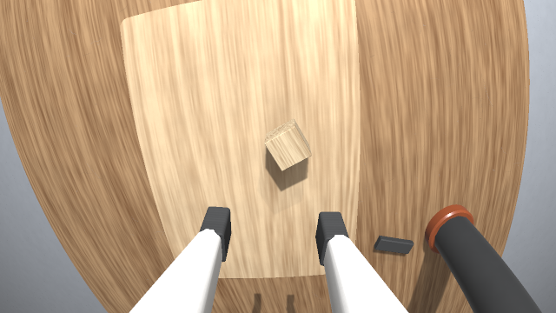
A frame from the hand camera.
<question>What's the depth to point (381, 191)? Tell me briefly.</question>
<answer>Point (381, 191) has a depth from the camera of 384 mm.</answer>
<question>does point (101, 55) exceed 550 mm in distance from the camera
True or false?</question>
<answer>False.</answer>
<question>Need depth of the block at pixel (287, 144) from the camera. Use a full sentence.</question>
<answer>The estimated depth of the block at pixel (287, 144) from the camera is 318 mm.</answer>
<question>Which one is closer up, point (455, 173) or point (357, 7)? Use a full sentence.</question>
<answer>In this photo, of point (455, 173) and point (357, 7), the one closer to the camera is point (357, 7).</answer>
<question>Need the closer of point (142, 37) and point (466, 215) to the camera. Use a full sentence.</question>
<answer>Out of point (142, 37) and point (466, 215), closest to the camera is point (142, 37).</answer>
<question>Find the distance between point (466, 215) and the block at pixel (287, 144). Use a full sentence.</question>
<answer>Between point (466, 215) and the block at pixel (287, 144), the distance is 316 mm.</answer>
